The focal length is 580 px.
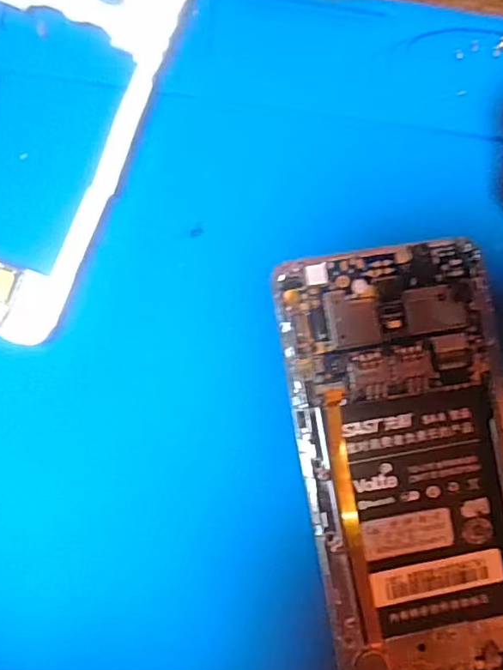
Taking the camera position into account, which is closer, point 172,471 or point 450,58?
point 172,471

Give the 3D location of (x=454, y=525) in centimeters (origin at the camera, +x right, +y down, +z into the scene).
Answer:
(6.5, 6.1, 18.0)

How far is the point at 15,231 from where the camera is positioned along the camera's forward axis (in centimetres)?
18.2

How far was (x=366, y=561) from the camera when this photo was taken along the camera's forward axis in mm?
173

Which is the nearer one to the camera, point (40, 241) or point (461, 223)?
point (40, 241)

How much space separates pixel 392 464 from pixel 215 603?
0.235ft

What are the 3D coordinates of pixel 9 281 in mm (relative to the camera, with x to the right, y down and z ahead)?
(-72, -15, 177)

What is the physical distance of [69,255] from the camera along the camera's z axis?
178 mm

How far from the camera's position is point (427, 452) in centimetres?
18.3

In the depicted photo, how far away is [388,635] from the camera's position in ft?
0.56

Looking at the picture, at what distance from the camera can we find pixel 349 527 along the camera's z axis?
0.566 feet

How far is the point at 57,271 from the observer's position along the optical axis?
0.18 metres

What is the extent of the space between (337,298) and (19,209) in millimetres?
101

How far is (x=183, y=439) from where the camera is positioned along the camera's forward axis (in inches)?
7.41

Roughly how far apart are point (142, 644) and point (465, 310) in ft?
0.48

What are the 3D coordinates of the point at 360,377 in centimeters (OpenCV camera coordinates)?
(3.4, 1.4, 18.1)

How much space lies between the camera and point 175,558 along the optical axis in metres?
0.18

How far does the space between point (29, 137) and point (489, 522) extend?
7.42 inches

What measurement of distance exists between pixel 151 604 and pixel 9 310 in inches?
3.95

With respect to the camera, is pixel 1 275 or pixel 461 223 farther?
pixel 461 223

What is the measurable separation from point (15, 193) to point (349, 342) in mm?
112
